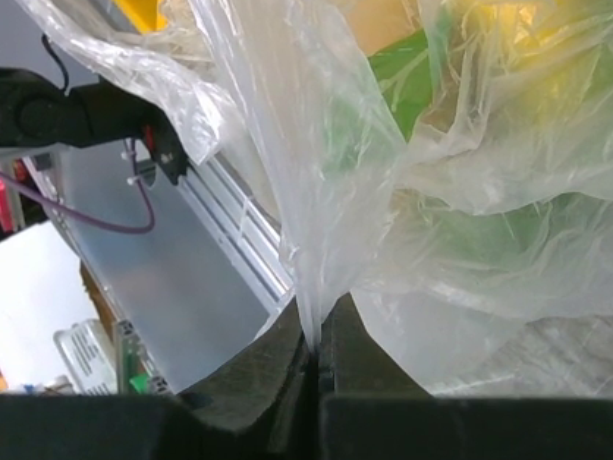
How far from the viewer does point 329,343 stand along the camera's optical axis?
0.328 feet

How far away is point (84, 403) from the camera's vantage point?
0.115 ft

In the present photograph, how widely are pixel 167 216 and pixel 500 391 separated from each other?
18.01 inches

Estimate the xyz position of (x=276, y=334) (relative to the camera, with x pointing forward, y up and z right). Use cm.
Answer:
(10.5, -1.9, -0.5)

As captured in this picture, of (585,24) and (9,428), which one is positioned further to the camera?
(585,24)

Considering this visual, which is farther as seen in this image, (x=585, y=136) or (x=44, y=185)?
(x=44, y=185)

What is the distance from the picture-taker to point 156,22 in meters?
0.42

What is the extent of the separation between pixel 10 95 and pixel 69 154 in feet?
1.46

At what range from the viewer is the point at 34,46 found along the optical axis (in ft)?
2.74

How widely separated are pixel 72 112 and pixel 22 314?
1918 mm

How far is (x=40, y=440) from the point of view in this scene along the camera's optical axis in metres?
0.03

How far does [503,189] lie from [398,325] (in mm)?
174

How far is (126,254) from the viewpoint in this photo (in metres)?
0.88

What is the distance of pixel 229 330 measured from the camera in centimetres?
64.0

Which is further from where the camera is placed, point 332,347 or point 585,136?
point 585,136

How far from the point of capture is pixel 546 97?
19.8 cm

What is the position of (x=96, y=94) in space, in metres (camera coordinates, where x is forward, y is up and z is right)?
(0.589, 0.136, -0.210)
